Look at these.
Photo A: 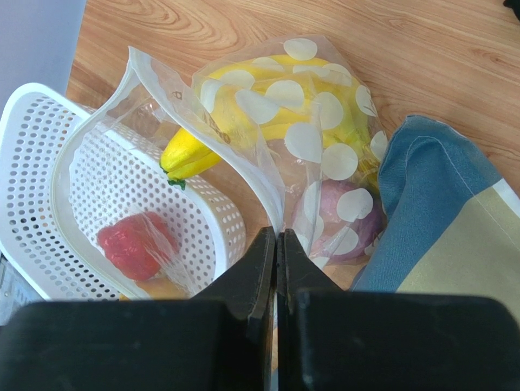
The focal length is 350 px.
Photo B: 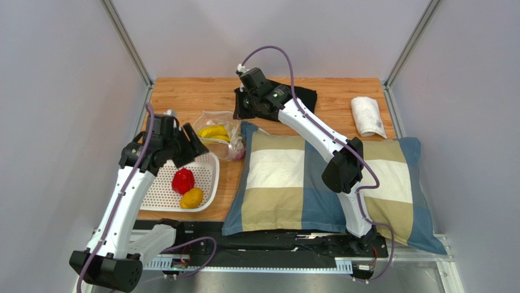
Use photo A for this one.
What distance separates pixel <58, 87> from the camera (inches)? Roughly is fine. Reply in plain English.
The scene depth at pixel <58, 87> is 22 inches.
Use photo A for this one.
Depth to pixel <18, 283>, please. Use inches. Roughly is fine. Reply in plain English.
The photo places pixel <18, 283> at a depth of 25 inches.
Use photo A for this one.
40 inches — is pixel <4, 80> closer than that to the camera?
yes
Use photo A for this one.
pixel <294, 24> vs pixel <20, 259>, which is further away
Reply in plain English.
Given pixel <294, 24> and pixel <20, 259>, the farther one from the lens is pixel <20, 259>.
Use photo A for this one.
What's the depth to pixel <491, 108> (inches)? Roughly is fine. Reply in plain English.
The range from the camera to pixel <491, 108> is 11 inches.
